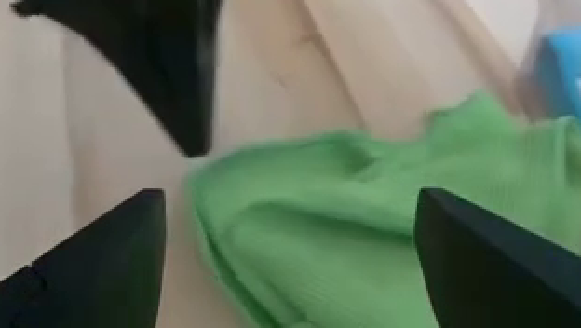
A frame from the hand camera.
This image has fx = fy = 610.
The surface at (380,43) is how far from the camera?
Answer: around 33.3 cm
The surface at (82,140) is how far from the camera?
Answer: around 27.7 cm
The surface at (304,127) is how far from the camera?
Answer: around 29.3 cm
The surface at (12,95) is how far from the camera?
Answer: around 29.1 cm
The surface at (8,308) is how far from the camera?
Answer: around 6.2 cm
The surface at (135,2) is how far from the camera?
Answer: around 18.8 cm
